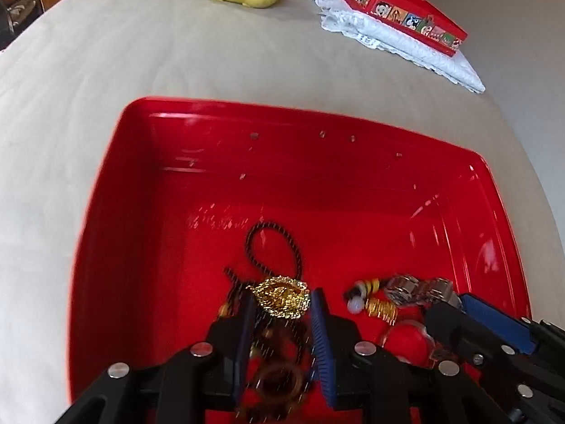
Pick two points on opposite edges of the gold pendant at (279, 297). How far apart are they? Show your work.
Real size ≈ 1.9 cm
Edge pixels: (279, 276), (279, 317)
Apparent size = 317 - 276 = 41 px
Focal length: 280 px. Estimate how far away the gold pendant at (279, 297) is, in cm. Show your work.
Depth = focal length · real size / apparent size = 280 · 1.9 / 41 = 13.0 cm
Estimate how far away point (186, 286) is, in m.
0.154
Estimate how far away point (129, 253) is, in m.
0.134
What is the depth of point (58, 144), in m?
0.168
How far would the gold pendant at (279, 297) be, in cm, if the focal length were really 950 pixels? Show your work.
Depth = focal length · real size / apparent size = 950 · 1.9 / 41 = 44.0 cm
